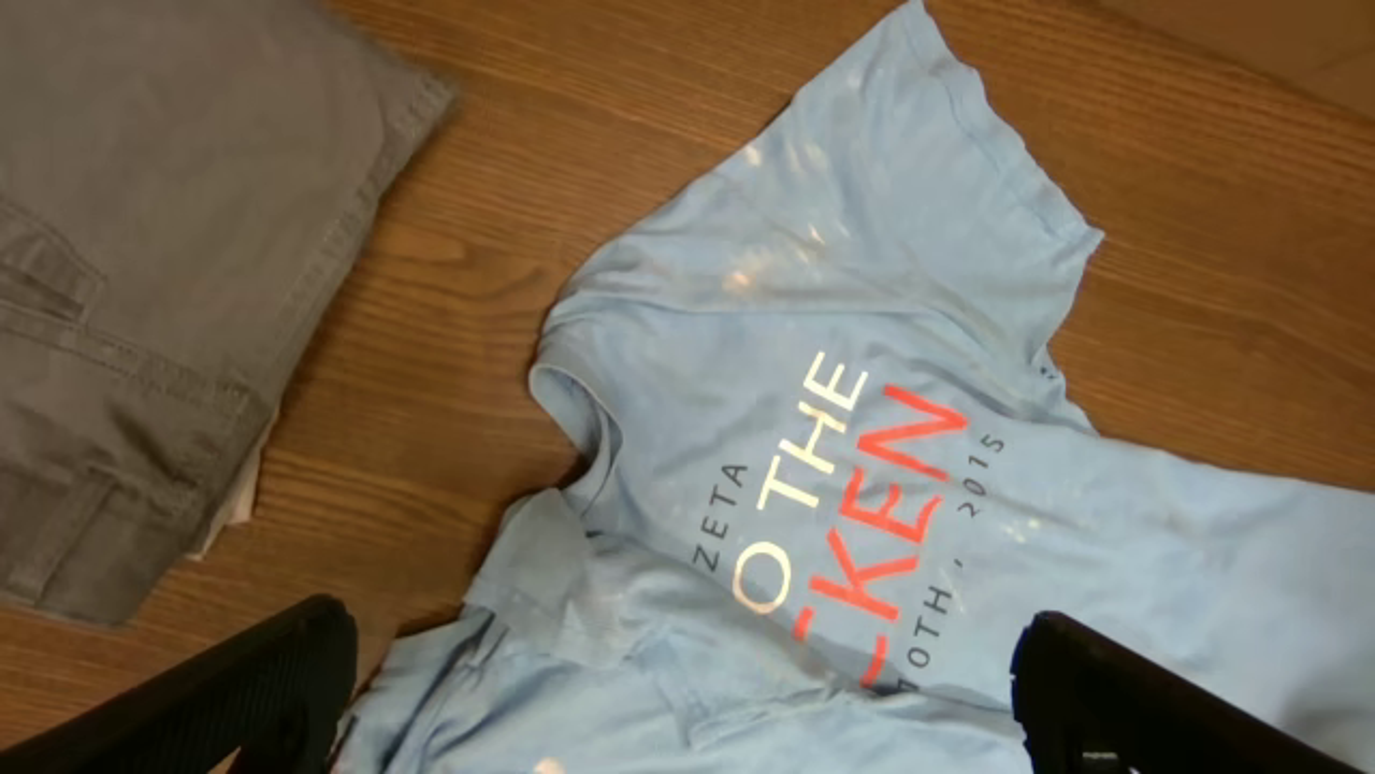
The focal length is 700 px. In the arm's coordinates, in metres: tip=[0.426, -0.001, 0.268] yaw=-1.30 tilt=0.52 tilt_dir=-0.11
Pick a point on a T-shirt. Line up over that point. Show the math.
T-shirt: pixel (800, 383)
Spot straight below the gripper: (578, 466)
Offset right in the image ≈ 0.118 m
Offset up in the image ≈ 0.045 m
Image right, in the arm's axes = (cos(yaw), sin(yaw)) = (cos(-1.30), sin(-1.30)) = (0.267, -0.964)
Image up, in the arm's axes = (-sin(yaw), cos(yaw)) = (0.964, 0.267)
Move = offset right · image right + offset up · image up = 0.118 · (0.267, -0.964) + 0.045 · (0.964, 0.267) = (0.075, -0.102) m
Goal = tip + move = (0.426, -0.001) + (0.075, -0.102) = (0.501, -0.103) m
Distance to move = √(0.075² + (-0.102)²) = 0.127 m
Lined up to begin with (within 0.02 m)? 0.127 ≥ 0.02, so no
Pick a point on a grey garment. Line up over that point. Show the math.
Grey garment: pixel (218, 125)
Spot straight below the gripper: (578, 466)
Offset right in the image ≈ -0.144 m
Offset up in the image ≈ 0.136 m
Image right, in the arm's axes = (cos(yaw), sin(yaw)) = (cos(-1.30), sin(-1.30)) = (0.267, -0.964)
Image up, in the arm's axes = (-sin(yaw), cos(yaw)) = (0.964, 0.267)
Move = offset right · image right + offset up · image up = -0.144 · (0.267, -0.964) + 0.136 · (0.964, 0.267) = (0.093, 0.175) m
Goal = tip + move = (0.426, -0.001) + (0.093, 0.175) = (0.519, 0.174) m
Distance to move = √(0.093² + 0.175²) = 0.198 m
Lined up to begin with (within 0.02 m)? 0.198 ≥ 0.02, so no
